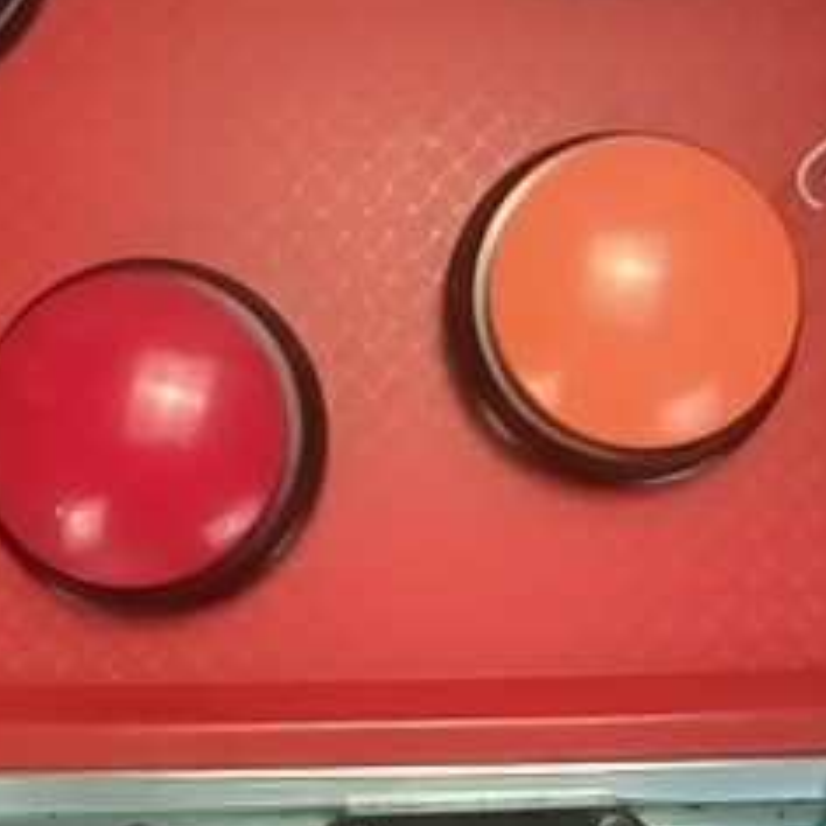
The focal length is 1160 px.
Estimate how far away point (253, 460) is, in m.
0.266
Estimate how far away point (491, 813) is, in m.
0.277
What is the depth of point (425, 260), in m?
0.295
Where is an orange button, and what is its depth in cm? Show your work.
Pixel: (638, 264)
Edge pixels: (477, 294), (799, 294)
Size in pixels = 799 − 477 = 322 px
Physical size ≈ 7.5 cm
Depth = focal length × physical size ÷ size in pixels = 1160 × 7.5 ÷ 322 = 27.0 cm
